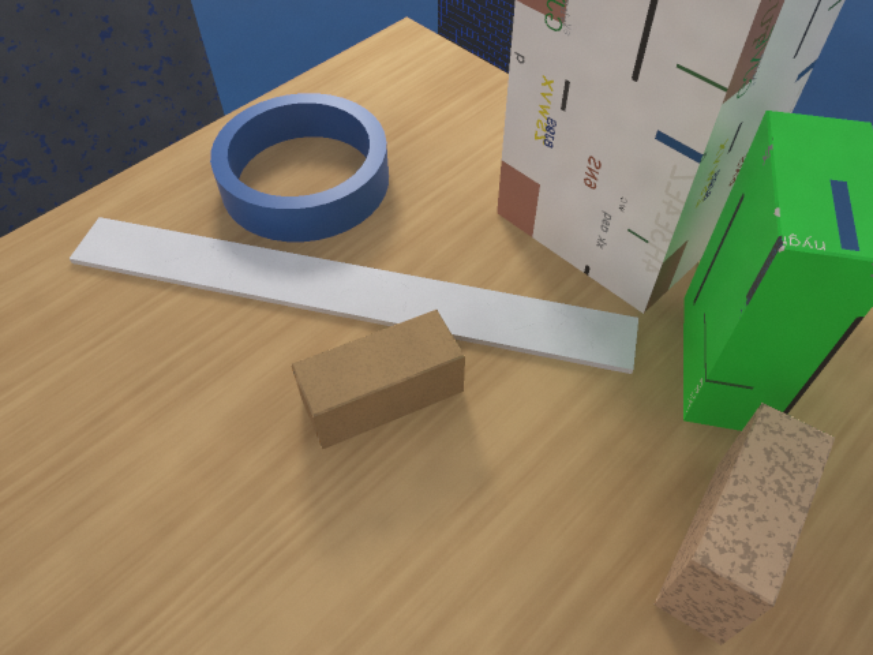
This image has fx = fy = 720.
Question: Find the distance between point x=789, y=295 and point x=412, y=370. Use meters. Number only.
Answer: 0.14

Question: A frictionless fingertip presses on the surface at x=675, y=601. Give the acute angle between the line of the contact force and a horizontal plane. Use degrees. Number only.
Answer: 0

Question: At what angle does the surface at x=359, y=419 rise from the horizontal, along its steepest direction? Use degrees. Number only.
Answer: 90

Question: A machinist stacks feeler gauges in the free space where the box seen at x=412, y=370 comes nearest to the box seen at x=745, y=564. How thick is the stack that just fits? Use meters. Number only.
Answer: 0.11

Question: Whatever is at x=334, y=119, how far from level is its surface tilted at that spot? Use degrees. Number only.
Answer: 90

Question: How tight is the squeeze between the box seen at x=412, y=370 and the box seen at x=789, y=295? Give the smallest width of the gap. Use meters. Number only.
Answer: 0.10

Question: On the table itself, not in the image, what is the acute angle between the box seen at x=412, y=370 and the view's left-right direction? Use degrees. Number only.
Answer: 25

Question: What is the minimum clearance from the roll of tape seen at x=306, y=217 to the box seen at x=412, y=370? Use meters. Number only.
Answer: 0.09

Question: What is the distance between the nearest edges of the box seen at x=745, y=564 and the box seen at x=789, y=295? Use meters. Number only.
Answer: 0.02

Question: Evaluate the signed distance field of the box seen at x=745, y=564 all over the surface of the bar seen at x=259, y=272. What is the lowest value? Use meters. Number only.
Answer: 0.05

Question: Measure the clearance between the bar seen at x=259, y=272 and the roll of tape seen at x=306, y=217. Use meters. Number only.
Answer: 0.01

